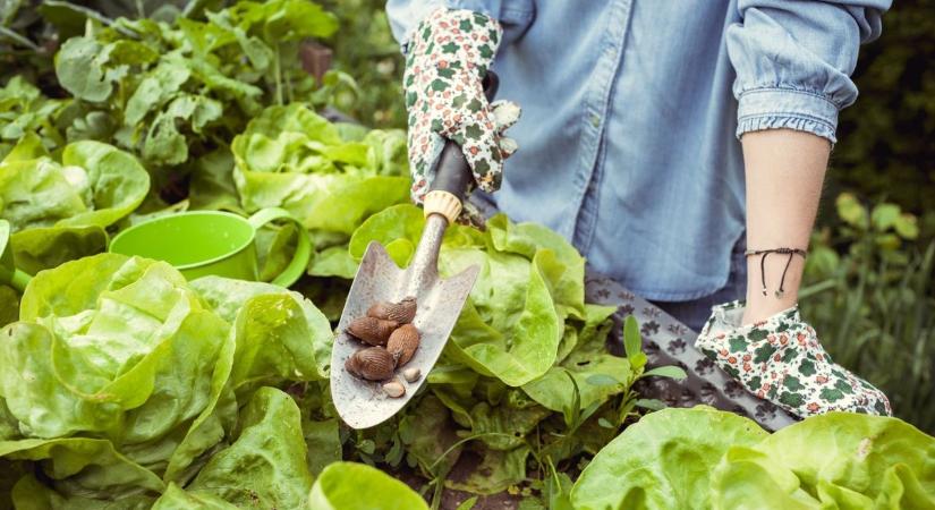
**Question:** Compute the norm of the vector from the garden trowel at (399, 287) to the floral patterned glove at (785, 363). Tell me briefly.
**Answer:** Best guess: 30.7 centimetres.

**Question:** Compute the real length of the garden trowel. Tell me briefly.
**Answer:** around 29.6 centimetres

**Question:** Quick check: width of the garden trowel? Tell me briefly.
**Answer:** Around 8.6 centimetres across.

